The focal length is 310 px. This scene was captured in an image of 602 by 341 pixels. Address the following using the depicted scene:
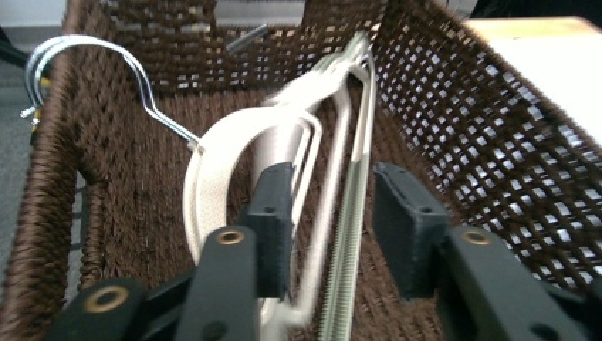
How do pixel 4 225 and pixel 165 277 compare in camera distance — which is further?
pixel 4 225

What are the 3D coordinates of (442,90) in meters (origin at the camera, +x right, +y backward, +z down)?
(0.120, -0.262, -0.069)

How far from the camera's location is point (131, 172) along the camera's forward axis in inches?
9.05

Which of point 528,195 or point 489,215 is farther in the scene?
point 489,215

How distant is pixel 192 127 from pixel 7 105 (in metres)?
1.31

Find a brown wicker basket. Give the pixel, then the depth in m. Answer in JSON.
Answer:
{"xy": [483, 142], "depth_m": 0.231}

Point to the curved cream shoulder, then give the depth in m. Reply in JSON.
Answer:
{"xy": [213, 164], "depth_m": 0.169}

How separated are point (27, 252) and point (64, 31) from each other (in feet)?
0.40

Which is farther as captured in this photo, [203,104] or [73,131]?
[203,104]

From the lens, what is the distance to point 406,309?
8.58 inches

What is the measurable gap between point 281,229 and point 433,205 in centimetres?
3.8

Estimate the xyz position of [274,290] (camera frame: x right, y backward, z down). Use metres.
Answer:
(-0.007, -0.079, 0.031)

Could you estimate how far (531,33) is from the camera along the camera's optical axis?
0.58m

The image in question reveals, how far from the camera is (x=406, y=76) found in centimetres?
30.2

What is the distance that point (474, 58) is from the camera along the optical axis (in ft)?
0.74

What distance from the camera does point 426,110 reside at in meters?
0.28

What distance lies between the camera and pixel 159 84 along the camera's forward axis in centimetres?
28.8

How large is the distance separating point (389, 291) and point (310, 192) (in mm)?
98

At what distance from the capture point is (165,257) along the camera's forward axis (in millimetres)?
212
